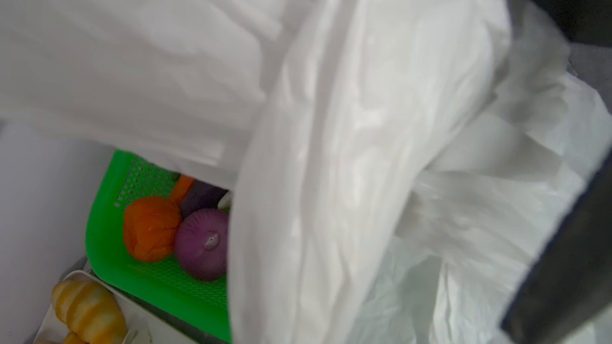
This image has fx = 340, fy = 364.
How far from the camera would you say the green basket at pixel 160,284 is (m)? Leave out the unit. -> 0.333
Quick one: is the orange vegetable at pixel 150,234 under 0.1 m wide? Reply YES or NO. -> YES
